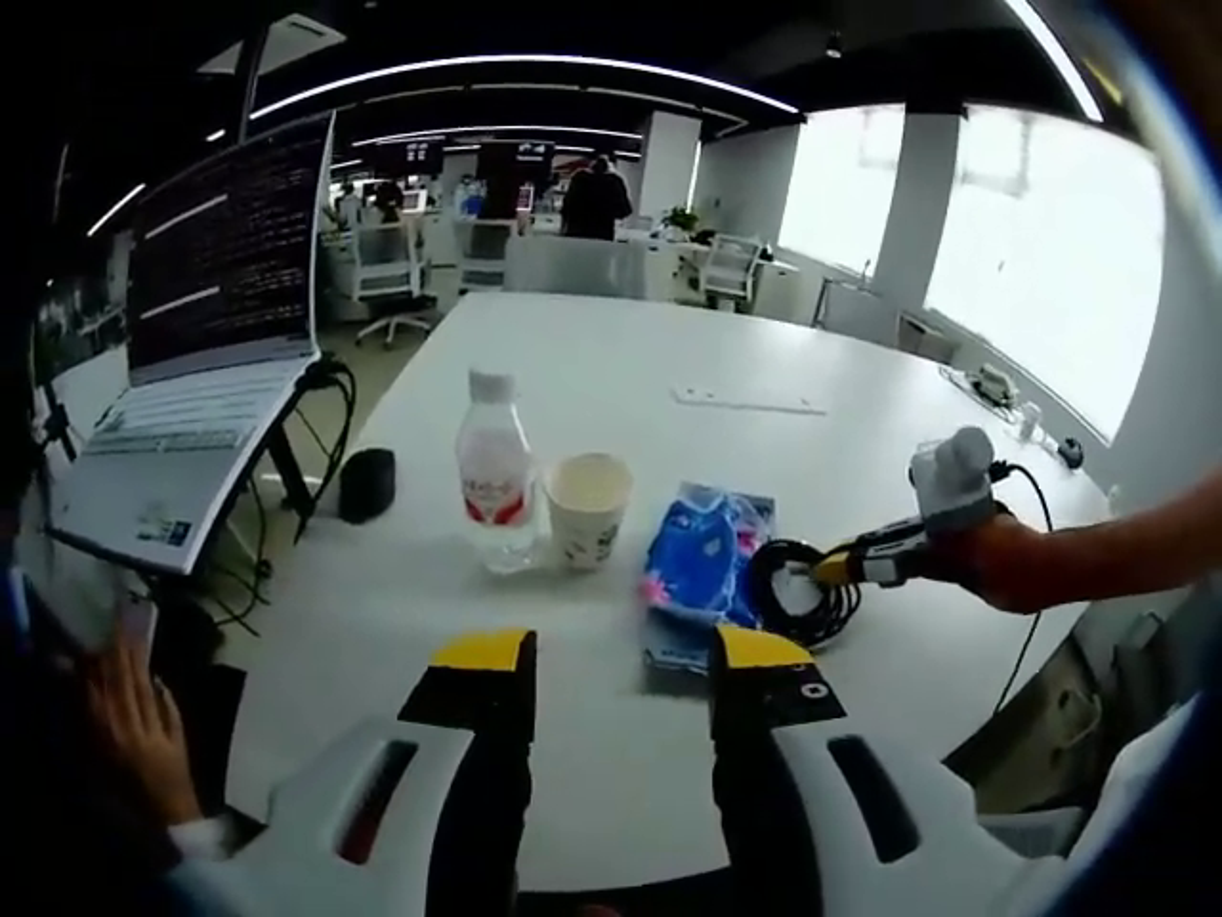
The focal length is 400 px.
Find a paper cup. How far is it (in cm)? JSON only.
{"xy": [587, 488], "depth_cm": 31.7}
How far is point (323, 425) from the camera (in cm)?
158.8
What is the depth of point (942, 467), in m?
0.222
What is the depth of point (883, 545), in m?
0.286
